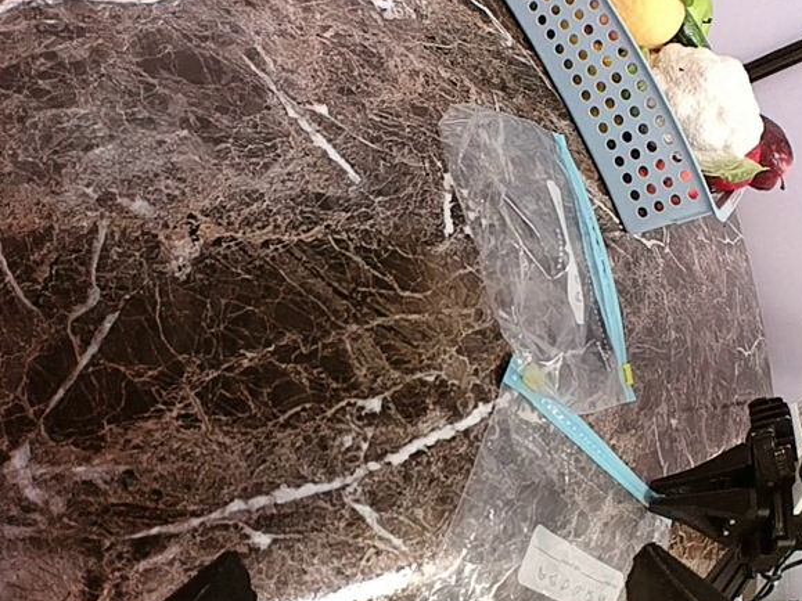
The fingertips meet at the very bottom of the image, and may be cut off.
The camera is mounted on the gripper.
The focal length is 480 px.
Q1. What is the forward (approach-axis) distance from the jaw tips to the blue zipper strip near <596, 249>? [millimetres]
A1. 247

Q2. Distance from the jaw tips to the basket near <596, 64> along the approach axis? [millimetres]
A2. 306

Q3. vertical offset of the basket near <596, 64> from the tool axis in the gripper's own frame? [millimetres] Use signs: + is down.
A3. -146

Q4. Across and up/down, how far is the blue zipper strip near <596, 249> from where the TCP is pointing? [millimetres] Use signs: + is right and down.
A4. (110, -9)

Q5. Lateral shift needed to align the end effector with the basket near <596, 64>? [millimetres] Count right as positive.
A5. 123

